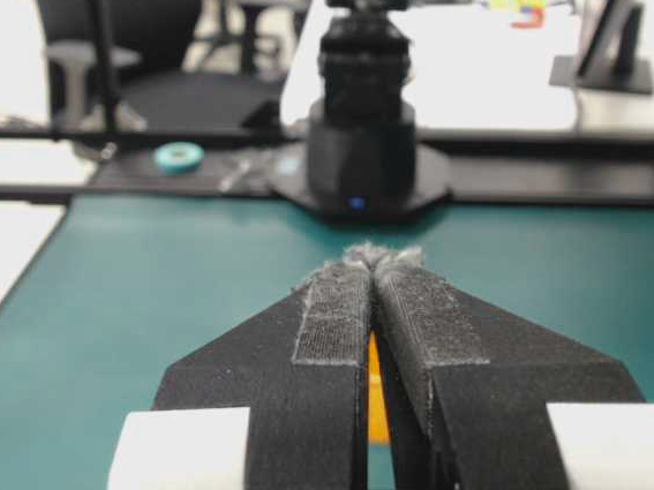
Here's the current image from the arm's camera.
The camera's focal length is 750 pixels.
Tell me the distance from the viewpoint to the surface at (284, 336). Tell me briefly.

Seen from the camera, the surface at (284, 336) lies at a depth of 0.105 metres.

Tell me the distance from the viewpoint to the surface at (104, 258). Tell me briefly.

Seen from the camera, the surface at (104, 258) lies at a depth of 0.618 metres.

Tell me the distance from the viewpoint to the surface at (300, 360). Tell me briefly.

Seen from the camera, the surface at (300, 360) lies at a depth of 0.094 metres.

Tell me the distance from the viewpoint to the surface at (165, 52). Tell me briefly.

Seen from the camera, the surface at (165, 52) lies at a depth of 1.694 metres.

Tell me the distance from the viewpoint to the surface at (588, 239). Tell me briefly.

Seen from the camera, the surface at (588, 239) lies at a depth of 0.673 metres.

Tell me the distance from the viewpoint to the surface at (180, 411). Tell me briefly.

Seen from the camera, the surface at (180, 411) lies at a depth of 0.081 metres.

